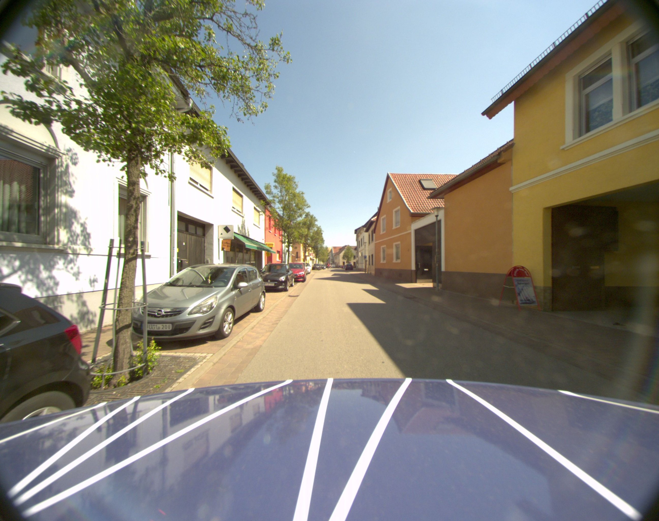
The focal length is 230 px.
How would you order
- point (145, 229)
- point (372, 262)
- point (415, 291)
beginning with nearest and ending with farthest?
point (145, 229), point (415, 291), point (372, 262)

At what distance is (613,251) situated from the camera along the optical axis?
24.5ft

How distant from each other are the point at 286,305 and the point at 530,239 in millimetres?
8895

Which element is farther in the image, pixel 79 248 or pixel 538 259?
pixel 538 259

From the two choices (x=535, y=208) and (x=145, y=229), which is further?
(x=535, y=208)

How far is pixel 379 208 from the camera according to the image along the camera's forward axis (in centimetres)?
2492

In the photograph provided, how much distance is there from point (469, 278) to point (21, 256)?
43.9 ft

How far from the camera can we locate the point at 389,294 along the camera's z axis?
12181 mm

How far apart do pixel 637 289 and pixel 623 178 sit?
5.34 meters

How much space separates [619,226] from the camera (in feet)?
25.9

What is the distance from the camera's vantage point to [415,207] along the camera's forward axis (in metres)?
18.0

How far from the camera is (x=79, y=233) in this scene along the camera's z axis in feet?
16.0

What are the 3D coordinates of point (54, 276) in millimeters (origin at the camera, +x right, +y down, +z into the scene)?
(-5280, 249, 4417)

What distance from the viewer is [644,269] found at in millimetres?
7892

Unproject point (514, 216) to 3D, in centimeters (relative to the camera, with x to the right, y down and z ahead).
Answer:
(655, -165, 824)

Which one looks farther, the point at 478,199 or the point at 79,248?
the point at 478,199

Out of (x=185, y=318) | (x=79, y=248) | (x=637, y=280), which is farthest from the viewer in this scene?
(x=637, y=280)

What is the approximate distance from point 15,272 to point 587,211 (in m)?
14.0

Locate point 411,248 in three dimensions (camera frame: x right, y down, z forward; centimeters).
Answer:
(620, -111, 1786)

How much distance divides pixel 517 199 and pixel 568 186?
1.64 metres

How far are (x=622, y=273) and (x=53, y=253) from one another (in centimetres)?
1562

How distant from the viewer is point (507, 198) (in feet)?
27.9

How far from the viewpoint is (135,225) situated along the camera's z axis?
6689mm
